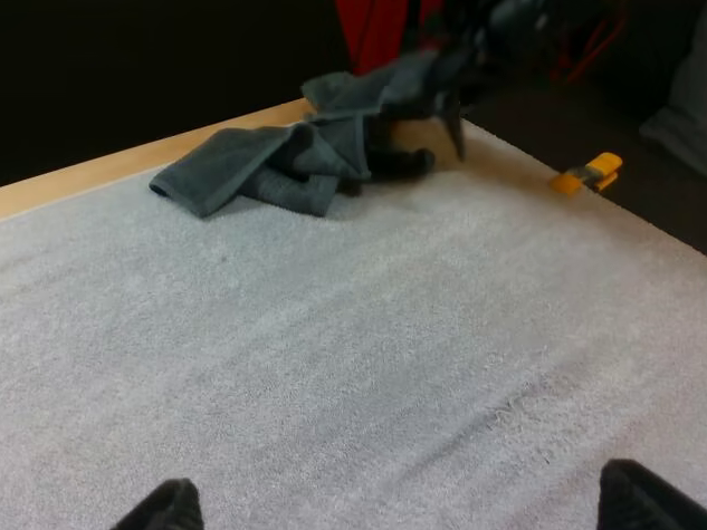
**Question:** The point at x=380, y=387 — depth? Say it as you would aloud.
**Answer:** four hundred ninety-two millimetres

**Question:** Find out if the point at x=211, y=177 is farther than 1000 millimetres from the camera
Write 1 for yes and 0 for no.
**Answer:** 0

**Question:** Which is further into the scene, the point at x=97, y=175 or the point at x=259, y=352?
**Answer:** the point at x=97, y=175

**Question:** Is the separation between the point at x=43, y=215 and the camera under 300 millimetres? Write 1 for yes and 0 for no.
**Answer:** 0

